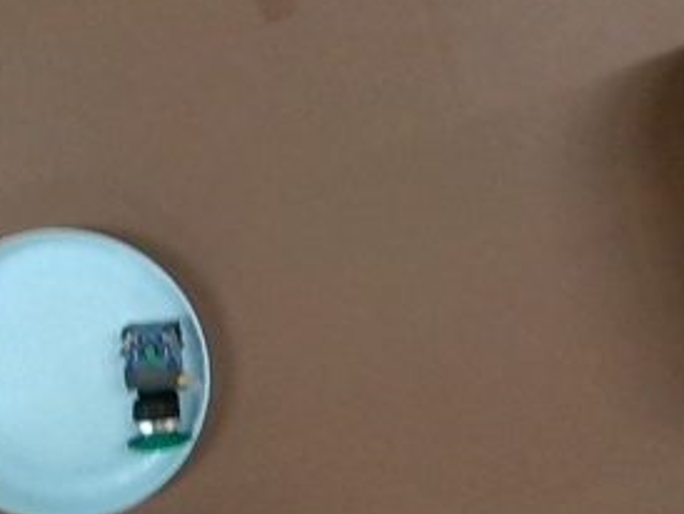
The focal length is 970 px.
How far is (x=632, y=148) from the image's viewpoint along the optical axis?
0.62 metres

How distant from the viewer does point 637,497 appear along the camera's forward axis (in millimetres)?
647

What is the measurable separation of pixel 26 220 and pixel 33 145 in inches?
1.90

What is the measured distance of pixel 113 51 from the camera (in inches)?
24.10

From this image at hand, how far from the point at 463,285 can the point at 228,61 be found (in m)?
0.21

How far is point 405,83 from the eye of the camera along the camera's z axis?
616 mm

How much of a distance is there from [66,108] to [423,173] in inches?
9.12

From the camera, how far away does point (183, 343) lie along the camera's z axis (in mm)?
613

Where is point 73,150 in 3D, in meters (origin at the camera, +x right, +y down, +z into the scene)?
(-0.171, -0.068, 0.619)

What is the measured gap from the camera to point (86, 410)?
0.63 meters

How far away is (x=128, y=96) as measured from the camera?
0.61 meters

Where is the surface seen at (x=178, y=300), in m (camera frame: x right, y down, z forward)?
(-0.102, 0.026, 0.613)

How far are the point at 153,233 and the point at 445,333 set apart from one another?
199 mm

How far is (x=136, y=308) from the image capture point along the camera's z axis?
2.054 feet

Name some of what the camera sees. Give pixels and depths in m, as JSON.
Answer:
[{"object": "toy figurine", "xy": [156, 380], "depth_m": 0.603}, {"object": "light blue plate", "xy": [13, 410], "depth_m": 0.633}]
